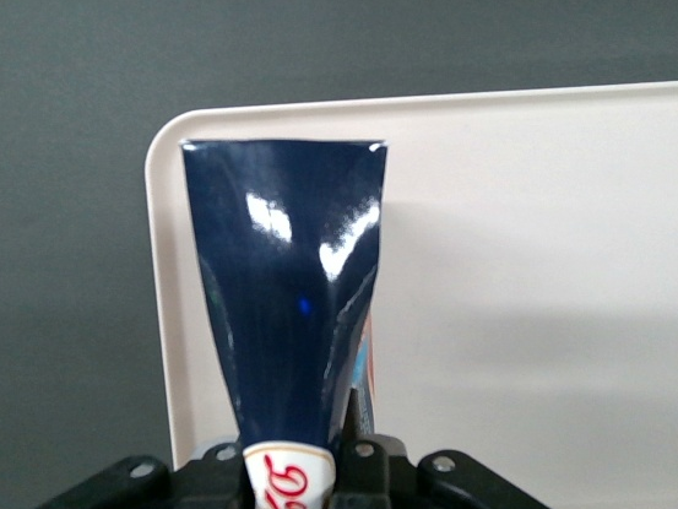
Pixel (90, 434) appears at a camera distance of 10.4 inches.
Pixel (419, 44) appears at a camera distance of 9.4 inches.
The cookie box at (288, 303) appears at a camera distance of 4.0 inches.
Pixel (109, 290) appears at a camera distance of 10.0 inches.
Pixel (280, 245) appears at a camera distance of 3.9 inches.
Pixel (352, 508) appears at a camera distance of 3.5 inches.
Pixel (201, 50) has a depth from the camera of 9.5 inches.
